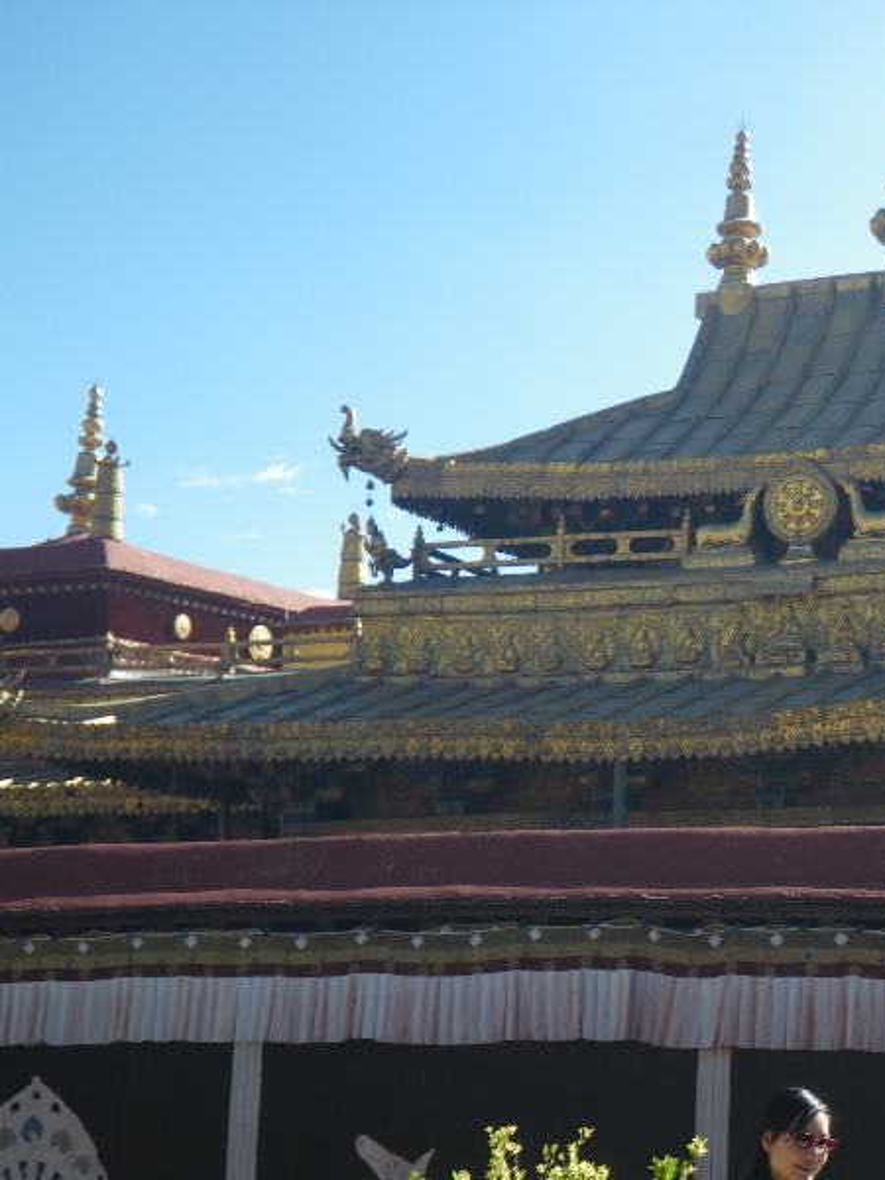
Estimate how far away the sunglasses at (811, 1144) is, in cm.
639.5
